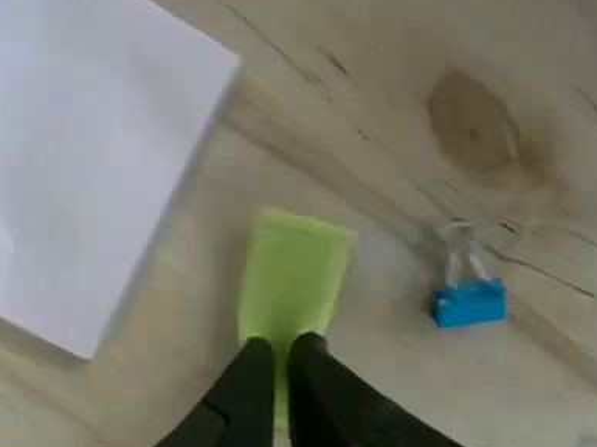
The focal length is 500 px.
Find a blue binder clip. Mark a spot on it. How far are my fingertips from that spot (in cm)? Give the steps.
Where the fingertips would meet: at (280, 357), depth ≈ 10.9 cm
Blue binder clip: at (467, 301), depth ≈ 10.7 cm
Ahead = object depth - fingertip depth = 10.7 - 10.9 = -0.2 cm
Right of the fingertips ≈ 4.0 cm
Down from the fingertips ≈ -1.2 cm
Distance = √(ahead² + right² + down²) = √((-0.2)² + 4.0² + (-1.2)²) = 4.2 cm
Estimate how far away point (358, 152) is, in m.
0.105
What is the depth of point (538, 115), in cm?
10.3
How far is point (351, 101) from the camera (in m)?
0.104
